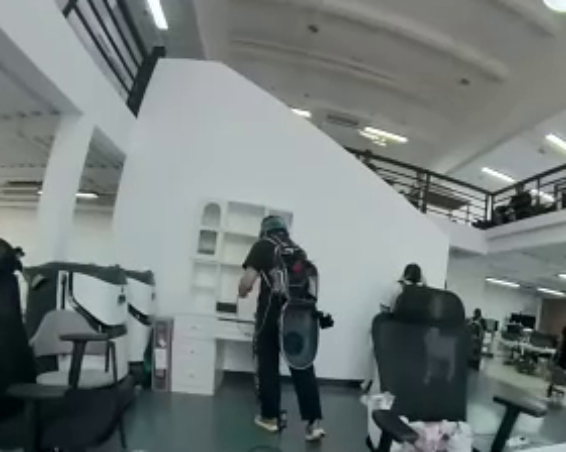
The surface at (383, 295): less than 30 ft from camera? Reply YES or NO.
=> YES.
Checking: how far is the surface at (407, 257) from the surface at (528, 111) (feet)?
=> 15.5 ft.
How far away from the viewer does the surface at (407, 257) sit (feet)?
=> 11.8 ft.
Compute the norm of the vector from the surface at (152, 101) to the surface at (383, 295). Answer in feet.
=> 12.0 ft.
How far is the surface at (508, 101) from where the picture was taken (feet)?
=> 18.3 ft.
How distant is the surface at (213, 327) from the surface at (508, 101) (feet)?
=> 23.5 ft.
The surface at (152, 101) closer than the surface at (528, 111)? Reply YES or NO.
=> YES.
